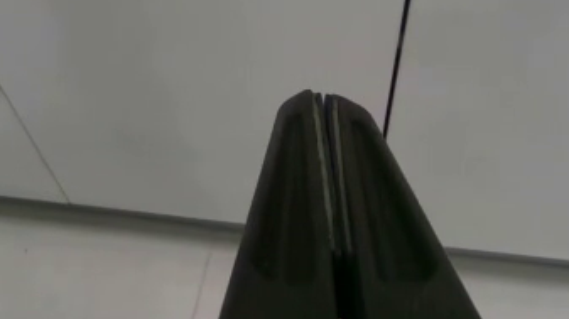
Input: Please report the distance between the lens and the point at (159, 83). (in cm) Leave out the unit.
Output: 54.2
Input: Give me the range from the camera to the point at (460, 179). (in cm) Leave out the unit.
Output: 63.4
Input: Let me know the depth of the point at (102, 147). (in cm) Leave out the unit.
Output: 64.2
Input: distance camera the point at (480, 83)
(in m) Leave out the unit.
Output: 0.506
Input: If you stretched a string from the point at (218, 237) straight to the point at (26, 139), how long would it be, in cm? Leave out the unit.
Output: 30.4
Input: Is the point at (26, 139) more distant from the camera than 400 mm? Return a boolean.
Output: True
